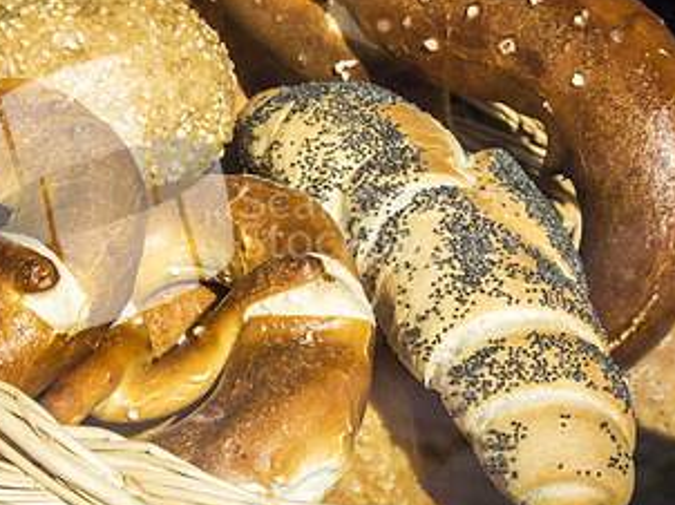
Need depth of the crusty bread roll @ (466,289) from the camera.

299 mm

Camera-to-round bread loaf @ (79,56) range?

335 mm

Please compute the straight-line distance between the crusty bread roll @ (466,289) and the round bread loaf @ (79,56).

134 mm

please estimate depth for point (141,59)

340 mm

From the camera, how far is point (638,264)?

315 mm

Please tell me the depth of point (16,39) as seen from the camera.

339 mm

